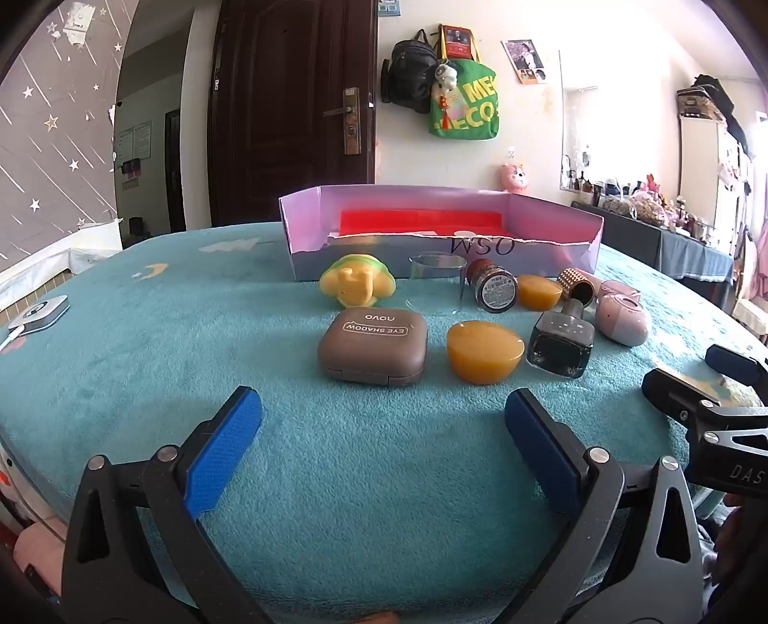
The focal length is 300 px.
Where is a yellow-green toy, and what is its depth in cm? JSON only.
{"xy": [358, 280], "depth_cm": 17.0}
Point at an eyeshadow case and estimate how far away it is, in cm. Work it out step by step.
Location: (369, 345)
Opposite edges: (319, 342), (426, 349)
Size in pixels = sqrt((426 - 319)^2 + (349 - 342)^2) = 107 px
Real size: about 4.6 cm
Depth = focal length * real size / size in pixels = 300 * 4.6 / 107 = 12.9 cm
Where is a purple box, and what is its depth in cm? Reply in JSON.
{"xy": [545, 247], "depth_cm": 22.9}
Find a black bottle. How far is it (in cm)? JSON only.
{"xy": [561, 341], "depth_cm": 12.2}
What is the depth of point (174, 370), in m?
0.12
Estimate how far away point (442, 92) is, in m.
0.95
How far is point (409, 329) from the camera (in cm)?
13.4
